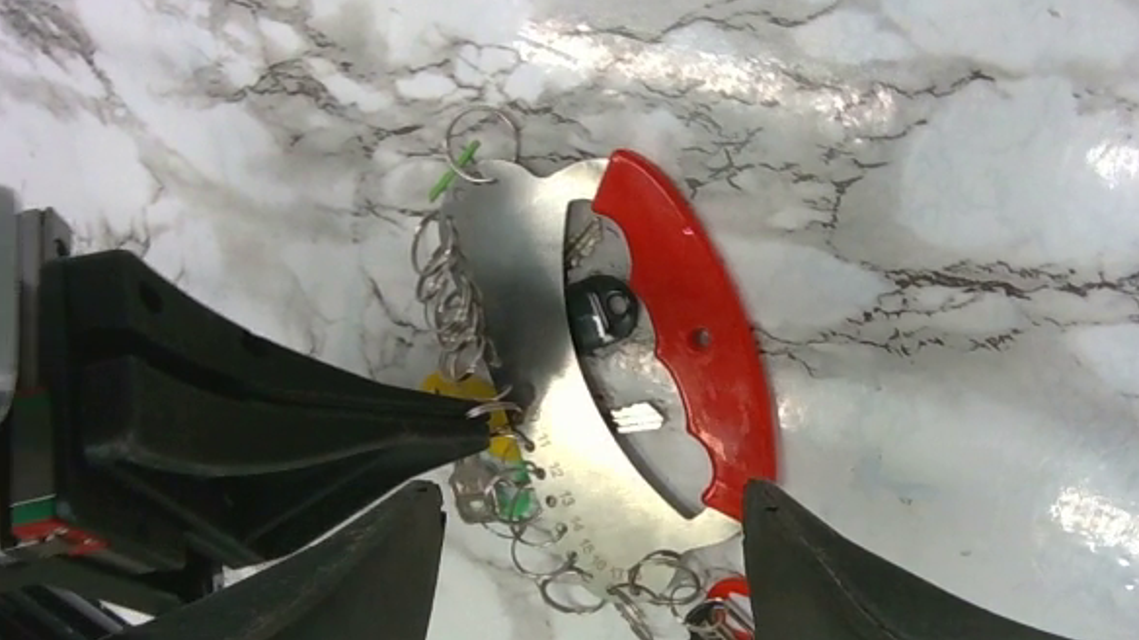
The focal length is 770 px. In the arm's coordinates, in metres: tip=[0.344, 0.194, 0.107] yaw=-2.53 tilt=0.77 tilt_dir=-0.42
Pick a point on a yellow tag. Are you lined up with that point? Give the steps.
Yellow tag: pixel (469, 389)
Where the gripper would land if lowered vertically: (733, 398)
Offset right in the image ≈ -0.095 m
Offset up in the image ≈ -0.005 m
Image right, in the arm's axes = (cos(yaw), sin(yaw)) = (cos(-2.53), sin(-2.53)) = (-0.819, -0.574)
Image up, in the arm's axes = (-sin(yaw), cos(yaw)) = (0.574, -0.819)
Move = offset right * image right + offset up * image up = -0.095 * (-0.819, -0.574) + (-0.005) * (0.574, -0.819) = (0.075, 0.059) m
New position = tip + move = (0.344, 0.194) + (0.075, 0.059) = (0.419, 0.253) m
Distance to move = sqrt(0.075^2 + 0.059^2) = 0.095 m
Lined up (within 0.02 m)? 0.095 >= 0.02, so no
